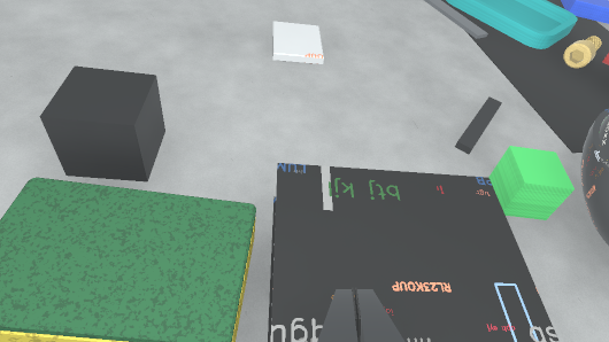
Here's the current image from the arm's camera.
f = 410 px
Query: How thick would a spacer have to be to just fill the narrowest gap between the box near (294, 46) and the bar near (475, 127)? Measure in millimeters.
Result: 128 millimeters.
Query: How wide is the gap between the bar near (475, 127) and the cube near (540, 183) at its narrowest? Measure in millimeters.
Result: 23 millimeters.
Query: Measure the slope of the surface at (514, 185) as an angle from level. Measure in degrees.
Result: 90 deg.
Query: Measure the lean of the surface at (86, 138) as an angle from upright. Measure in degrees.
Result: 0 deg.
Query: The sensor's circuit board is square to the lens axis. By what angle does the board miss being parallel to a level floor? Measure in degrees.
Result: 43 deg.
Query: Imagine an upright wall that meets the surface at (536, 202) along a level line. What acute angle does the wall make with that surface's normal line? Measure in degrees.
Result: 90 deg.
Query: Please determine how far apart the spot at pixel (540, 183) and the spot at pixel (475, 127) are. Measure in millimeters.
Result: 81 millimeters.
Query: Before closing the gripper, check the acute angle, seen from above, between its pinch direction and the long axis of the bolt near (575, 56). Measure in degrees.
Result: 45 deg.
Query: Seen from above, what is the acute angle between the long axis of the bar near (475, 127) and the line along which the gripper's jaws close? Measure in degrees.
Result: 56 deg.
